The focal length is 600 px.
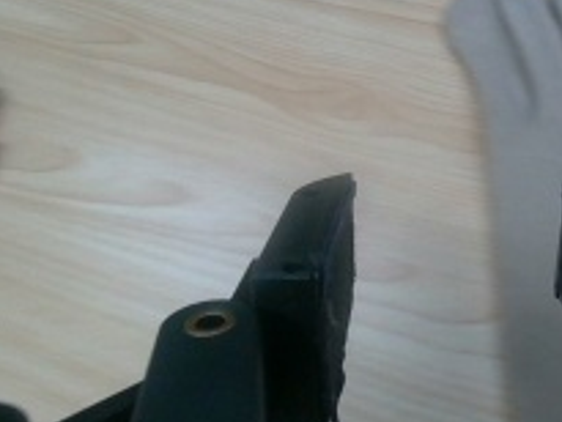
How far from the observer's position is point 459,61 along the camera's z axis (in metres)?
0.23

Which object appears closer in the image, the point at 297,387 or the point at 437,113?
the point at 297,387

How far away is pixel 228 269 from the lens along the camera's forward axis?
201 mm

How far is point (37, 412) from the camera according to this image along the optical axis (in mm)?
188

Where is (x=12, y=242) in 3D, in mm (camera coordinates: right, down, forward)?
(-89, 11, 224)

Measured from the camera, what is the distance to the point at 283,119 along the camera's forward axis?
23.3 cm

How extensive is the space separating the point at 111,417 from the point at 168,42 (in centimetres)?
22.3

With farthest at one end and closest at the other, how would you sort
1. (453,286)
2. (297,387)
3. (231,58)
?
(231,58) → (453,286) → (297,387)

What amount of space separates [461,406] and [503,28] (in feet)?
0.48

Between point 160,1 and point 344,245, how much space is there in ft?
0.76

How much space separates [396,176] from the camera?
8.20 inches

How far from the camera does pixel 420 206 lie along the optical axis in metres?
0.20

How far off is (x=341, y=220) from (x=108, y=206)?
15.5 centimetres

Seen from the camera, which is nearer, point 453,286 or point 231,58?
point 453,286

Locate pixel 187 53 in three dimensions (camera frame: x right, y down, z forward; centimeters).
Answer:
(-3.8, -6.7, 26.3)

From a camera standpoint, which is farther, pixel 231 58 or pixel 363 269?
pixel 231 58

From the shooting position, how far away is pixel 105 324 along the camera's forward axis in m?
0.20

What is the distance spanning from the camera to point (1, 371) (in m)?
0.20

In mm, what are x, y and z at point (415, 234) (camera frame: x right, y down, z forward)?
(45, 8, 194)

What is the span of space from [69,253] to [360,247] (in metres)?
0.10

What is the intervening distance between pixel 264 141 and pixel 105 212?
0.199 feet

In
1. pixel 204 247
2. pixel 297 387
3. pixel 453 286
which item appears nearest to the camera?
pixel 297 387

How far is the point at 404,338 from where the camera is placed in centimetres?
17.6
